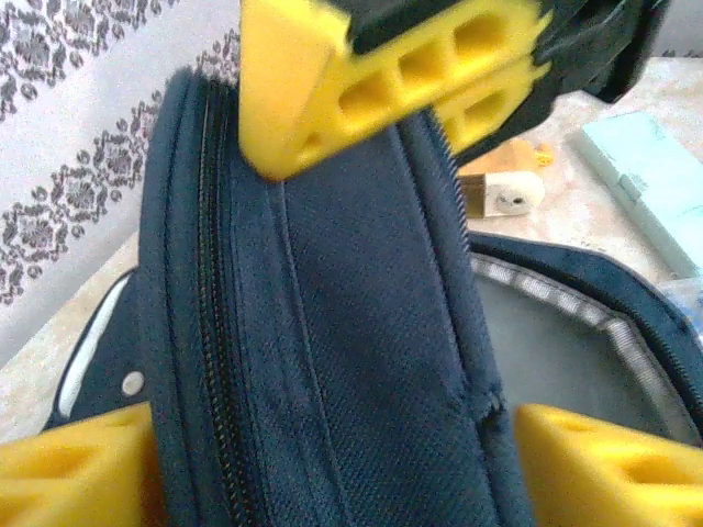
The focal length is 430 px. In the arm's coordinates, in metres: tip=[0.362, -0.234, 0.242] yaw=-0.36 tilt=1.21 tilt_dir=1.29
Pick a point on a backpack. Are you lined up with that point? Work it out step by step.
Backpack: at (363, 362)
Where the gripper would land if lowered straight down: (347, 424)
Error right in the image ≈ 0.007 m
Error up in the image ≈ 0.004 m
Image right, in the arm's axes = (cos(yaw), sin(yaw)) = (cos(-0.36), sin(-0.36)) = (0.936, -0.352)
Image up, in the arm's axes = (-sin(yaw), cos(yaw)) = (0.352, 0.936)
Move = error right · image right + error up · image up = 0.007 · (0.936, -0.352) + 0.004 · (0.352, 0.936) = (0.008, 0.001) m
Target = tip + move = (0.362, -0.234) + (0.008, 0.001) = (0.370, -0.233) m
Distance to move = √(0.008² + 0.001²) = 0.008 m
Lined up (within 0.02 m)? 0.008 < 0.02, so yes
